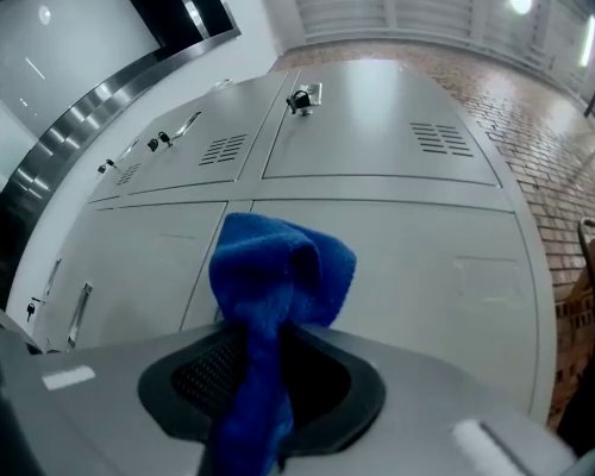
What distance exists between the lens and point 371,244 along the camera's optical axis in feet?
0.442

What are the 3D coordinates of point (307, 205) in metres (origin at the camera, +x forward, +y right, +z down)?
(0.161, 0.009, -0.029)

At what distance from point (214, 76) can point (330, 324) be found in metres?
1.646

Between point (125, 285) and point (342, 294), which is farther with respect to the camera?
point (125, 285)

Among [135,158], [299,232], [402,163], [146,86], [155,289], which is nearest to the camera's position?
[299,232]

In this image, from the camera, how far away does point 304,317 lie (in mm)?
108

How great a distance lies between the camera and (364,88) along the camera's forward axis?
0.857 feet

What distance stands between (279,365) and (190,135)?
0.419m

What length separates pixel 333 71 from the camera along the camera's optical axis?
1.075 feet

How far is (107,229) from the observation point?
0.709 feet

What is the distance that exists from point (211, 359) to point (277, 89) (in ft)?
1.511

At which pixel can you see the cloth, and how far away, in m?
(271, 296), 0.098 m

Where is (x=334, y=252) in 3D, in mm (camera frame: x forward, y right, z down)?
(112, 23, 9)

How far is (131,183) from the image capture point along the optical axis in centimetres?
26.9

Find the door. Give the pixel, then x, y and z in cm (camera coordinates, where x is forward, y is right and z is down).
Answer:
(420, 273), at (11.9, 8.8, 2.5)

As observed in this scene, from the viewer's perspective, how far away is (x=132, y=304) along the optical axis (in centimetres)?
14.0

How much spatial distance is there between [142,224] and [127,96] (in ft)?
2.476

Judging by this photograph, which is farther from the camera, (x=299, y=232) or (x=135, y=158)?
(x=135, y=158)

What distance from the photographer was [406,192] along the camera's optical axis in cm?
15.1
